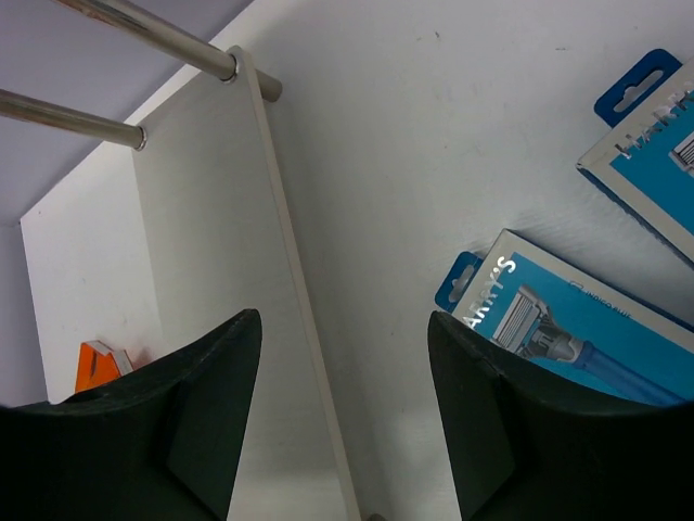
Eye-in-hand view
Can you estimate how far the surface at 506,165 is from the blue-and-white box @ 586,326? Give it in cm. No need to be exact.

14cm.

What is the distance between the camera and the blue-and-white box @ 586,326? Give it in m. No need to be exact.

0.28m.

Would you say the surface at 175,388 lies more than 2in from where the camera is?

Yes.

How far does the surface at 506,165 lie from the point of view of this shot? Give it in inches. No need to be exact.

13in.

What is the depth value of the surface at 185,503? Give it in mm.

84mm.

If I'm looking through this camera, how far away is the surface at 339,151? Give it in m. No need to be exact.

0.42m.

